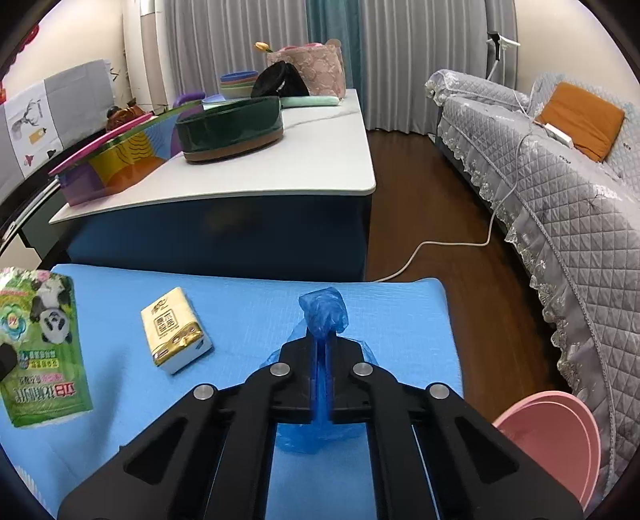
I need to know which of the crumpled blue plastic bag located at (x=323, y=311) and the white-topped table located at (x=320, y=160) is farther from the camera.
The white-topped table is deeper.
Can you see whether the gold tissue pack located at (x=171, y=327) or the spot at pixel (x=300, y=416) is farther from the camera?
The more distant is the gold tissue pack located at (x=171, y=327).
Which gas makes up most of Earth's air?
Nitrogen
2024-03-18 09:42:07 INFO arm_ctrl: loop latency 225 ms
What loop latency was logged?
The logged loop latency was 225 ms.
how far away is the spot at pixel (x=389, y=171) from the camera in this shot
It's roughly 45.9 in from the lens.
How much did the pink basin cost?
Can't tell from the photo.
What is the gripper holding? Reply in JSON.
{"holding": "blue plastic bag"}
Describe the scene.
A black gripper works over a blue-covered surface with a green panda-print pouch and a gold and white pack on it. Behind it is a white-topped table holding containers and a bag, with grey curtains at the back. On the right are a grey quilted bed or couch with an orange cushion, and a pink basin on the dark wooden floor.
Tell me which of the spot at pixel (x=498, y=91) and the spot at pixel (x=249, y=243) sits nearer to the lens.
The closer one is the spot at pixel (x=249, y=243).
